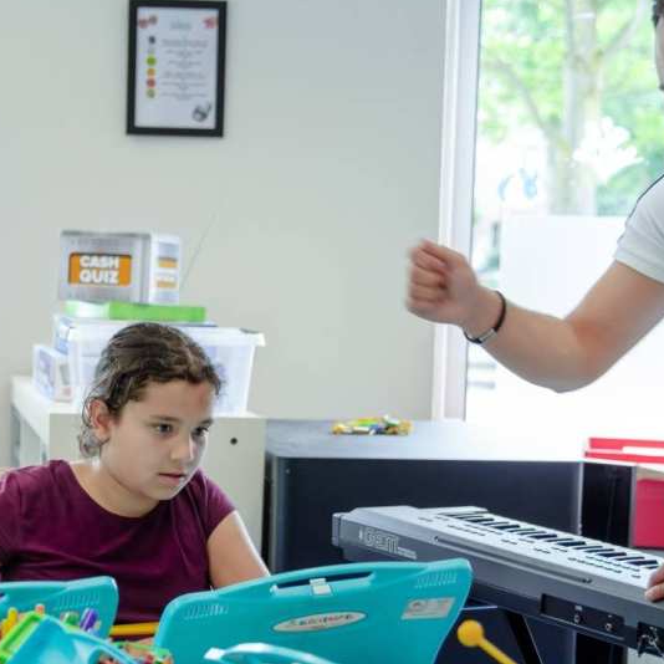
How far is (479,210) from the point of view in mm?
4478

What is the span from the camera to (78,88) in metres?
4.15

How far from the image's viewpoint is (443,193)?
4.40 meters

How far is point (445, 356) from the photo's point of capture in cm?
440

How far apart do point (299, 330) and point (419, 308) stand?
1944 millimetres

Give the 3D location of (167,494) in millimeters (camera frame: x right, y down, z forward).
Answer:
(-216, 212, 2342)

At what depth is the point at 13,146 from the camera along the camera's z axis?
4.13 meters

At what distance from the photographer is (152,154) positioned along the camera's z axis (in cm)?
419

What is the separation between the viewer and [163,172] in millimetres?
4191

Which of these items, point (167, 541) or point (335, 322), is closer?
point (167, 541)

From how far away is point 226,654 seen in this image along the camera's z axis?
57.2 inches

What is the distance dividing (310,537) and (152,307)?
514mm

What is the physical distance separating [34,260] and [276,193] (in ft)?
1.92

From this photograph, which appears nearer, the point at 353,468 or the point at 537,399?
the point at 353,468

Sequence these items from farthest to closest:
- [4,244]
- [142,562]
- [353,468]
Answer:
1. [4,244]
2. [353,468]
3. [142,562]

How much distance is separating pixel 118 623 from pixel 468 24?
7.99 feet

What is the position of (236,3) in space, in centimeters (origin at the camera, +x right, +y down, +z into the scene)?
(-22, -75, 420)

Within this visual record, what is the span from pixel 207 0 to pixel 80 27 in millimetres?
296

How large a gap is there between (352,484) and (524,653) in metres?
0.70

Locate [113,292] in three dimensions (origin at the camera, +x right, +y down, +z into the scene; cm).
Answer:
(-42, -8, 350)

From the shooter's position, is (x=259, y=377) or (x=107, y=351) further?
(x=259, y=377)

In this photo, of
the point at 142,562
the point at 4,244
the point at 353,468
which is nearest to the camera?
the point at 142,562

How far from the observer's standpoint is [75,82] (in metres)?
4.15
